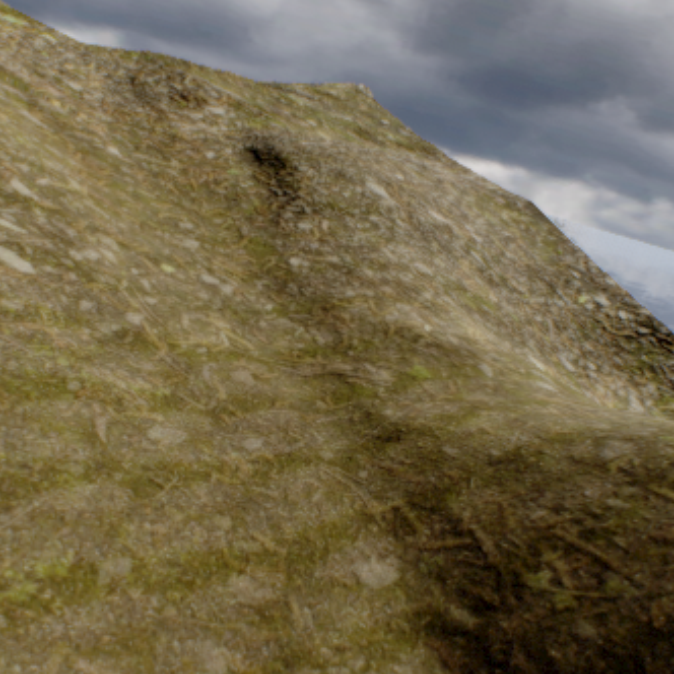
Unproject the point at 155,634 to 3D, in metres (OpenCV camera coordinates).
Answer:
(-3.76, 6.15, 13.15)

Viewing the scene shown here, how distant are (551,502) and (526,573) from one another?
2331mm

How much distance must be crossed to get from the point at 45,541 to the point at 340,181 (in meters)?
29.3

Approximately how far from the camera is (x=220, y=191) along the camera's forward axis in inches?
1396

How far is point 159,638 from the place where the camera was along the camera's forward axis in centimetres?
1311

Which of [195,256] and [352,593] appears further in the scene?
[195,256]

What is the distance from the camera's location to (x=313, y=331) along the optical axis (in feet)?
86.2

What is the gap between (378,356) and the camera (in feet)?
82.4

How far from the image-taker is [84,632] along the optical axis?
12664 mm

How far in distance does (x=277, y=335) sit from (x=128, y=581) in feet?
43.4

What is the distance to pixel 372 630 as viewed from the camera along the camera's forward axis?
1446 cm

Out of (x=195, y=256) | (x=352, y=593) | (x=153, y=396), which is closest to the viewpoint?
(x=352, y=593)

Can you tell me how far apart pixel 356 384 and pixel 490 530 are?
8.29 m

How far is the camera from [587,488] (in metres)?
17.1

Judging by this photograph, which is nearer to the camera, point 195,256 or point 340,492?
point 340,492

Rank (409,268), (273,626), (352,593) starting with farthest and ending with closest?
(409,268)
(352,593)
(273,626)

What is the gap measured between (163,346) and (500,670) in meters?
14.2

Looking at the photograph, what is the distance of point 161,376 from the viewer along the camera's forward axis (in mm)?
20553

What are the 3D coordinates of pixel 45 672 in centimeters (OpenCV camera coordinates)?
(-540, 623, 1170)

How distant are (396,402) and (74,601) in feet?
41.0

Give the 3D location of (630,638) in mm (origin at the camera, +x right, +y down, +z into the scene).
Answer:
(6097, 6293, 13576)

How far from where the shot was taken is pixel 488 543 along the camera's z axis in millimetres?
16126
